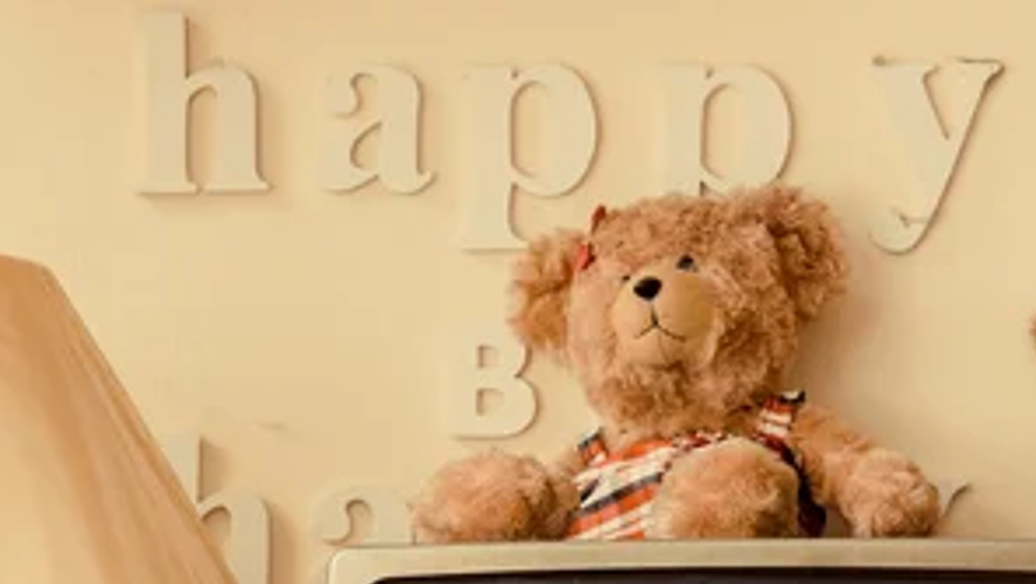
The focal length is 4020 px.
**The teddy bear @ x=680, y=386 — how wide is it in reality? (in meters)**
0.257 m

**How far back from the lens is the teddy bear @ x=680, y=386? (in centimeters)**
222.3 cm

